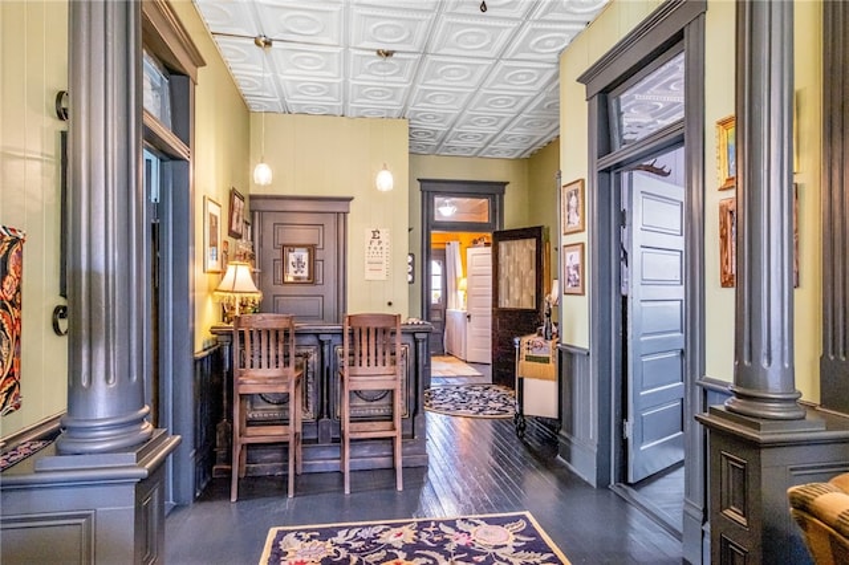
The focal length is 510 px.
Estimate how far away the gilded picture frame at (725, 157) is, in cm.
244.1
